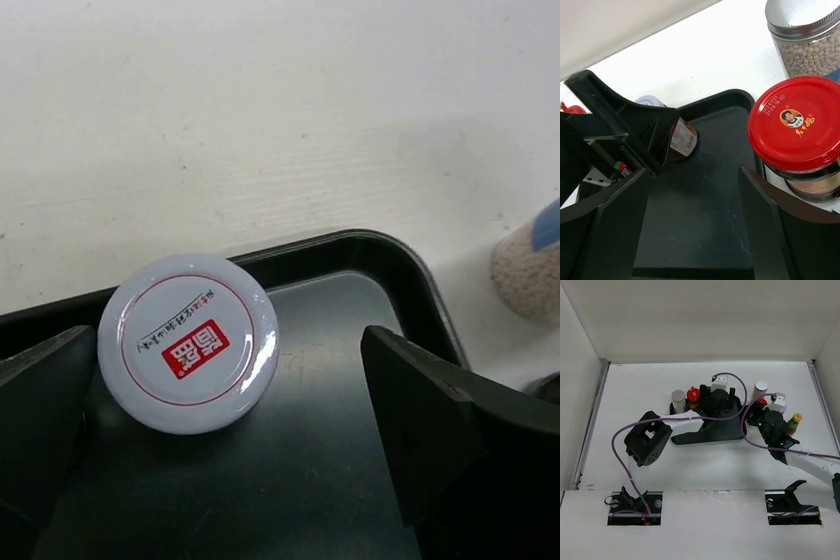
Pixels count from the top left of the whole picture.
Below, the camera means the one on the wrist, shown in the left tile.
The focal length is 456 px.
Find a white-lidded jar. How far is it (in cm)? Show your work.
Location: (187, 345)
Edge pixels: (98, 344), (277, 344)
Apparent span = 277 − 98 = 179 px
Actual span ≈ 6.0 cm
Distance from the camera = focal length × actual span ÷ apparent span = 456 × 6.0 ÷ 179 = 15.3 cm
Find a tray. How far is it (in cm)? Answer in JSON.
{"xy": [345, 240], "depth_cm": 24.4}
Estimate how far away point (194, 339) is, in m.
0.151
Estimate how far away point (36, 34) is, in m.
0.311
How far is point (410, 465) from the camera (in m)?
0.110
